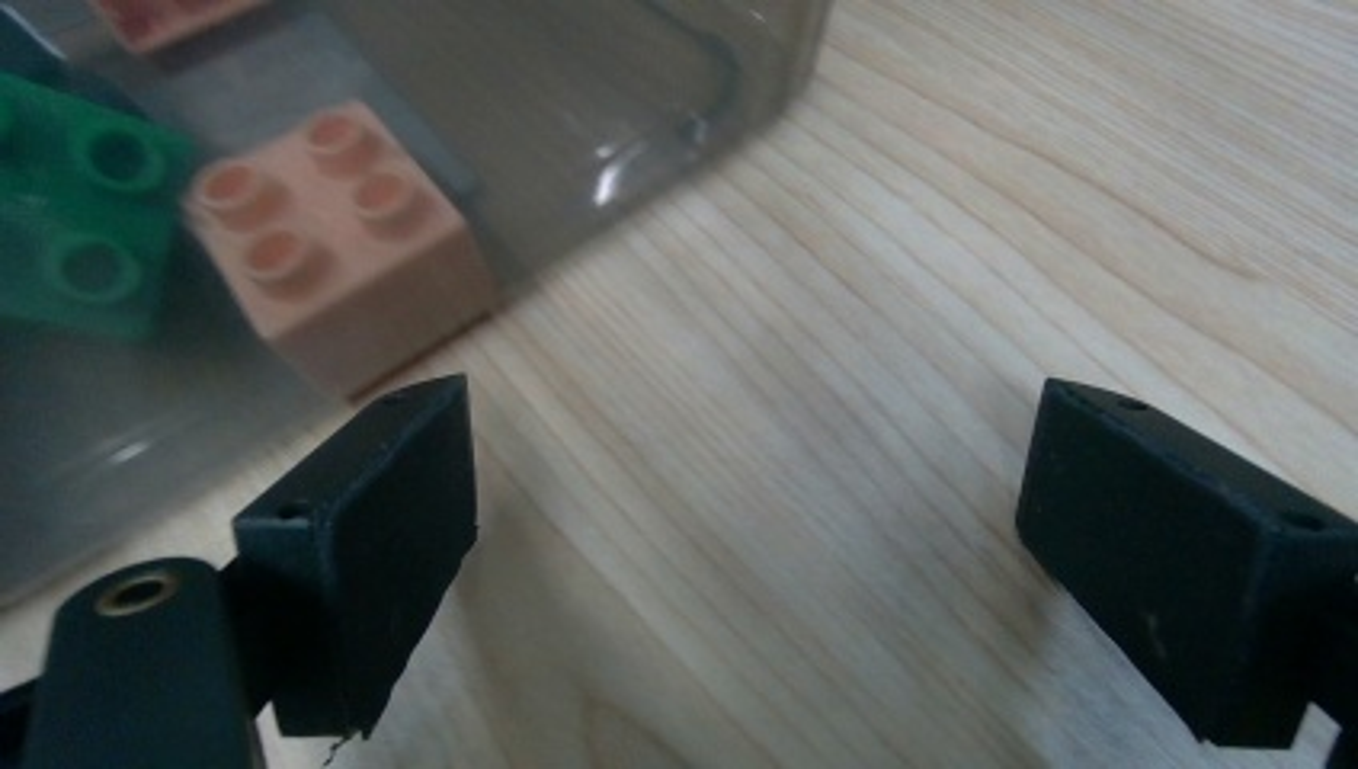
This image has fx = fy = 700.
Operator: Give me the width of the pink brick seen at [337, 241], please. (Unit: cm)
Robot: about 3.1 cm
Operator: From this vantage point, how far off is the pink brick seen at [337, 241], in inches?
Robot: about 3.9 in
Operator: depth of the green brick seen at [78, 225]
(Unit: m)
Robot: about 0.097 m
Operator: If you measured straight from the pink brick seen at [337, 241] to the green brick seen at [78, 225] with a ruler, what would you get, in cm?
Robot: about 3.6 cm
